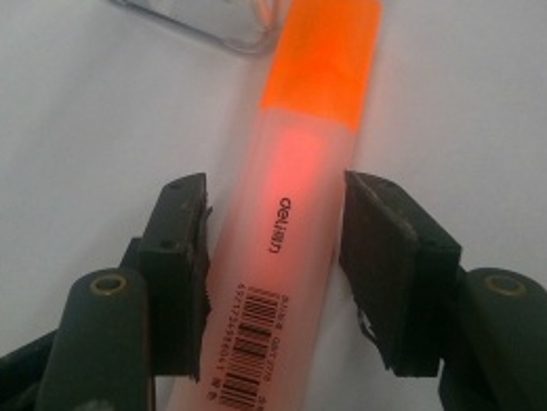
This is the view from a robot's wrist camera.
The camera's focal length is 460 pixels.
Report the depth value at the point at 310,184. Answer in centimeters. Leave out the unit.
9.3

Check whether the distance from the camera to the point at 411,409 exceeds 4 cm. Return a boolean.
true

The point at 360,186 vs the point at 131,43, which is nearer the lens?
point at 360,186

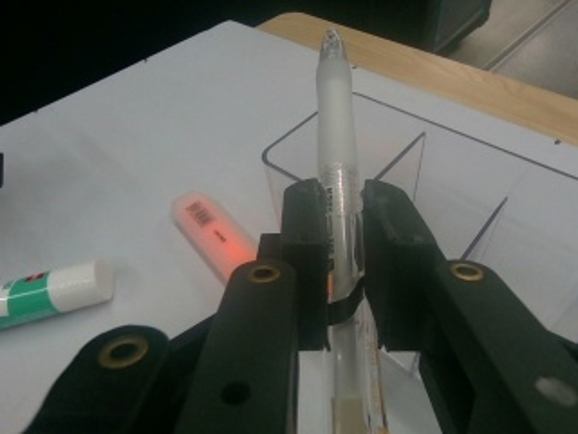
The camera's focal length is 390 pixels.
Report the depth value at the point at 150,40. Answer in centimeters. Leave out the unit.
65.7

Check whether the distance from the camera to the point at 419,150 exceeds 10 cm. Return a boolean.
true

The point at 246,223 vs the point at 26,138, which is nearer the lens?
point at 246,223

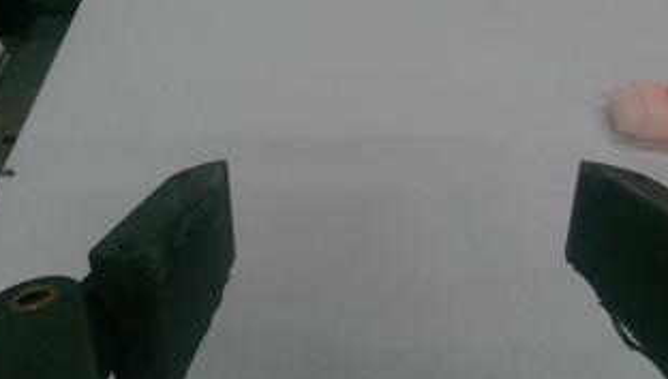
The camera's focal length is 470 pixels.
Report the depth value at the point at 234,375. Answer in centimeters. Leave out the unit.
12.7

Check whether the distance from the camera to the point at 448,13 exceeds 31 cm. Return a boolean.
false

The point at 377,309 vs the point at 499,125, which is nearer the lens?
point at 377,309

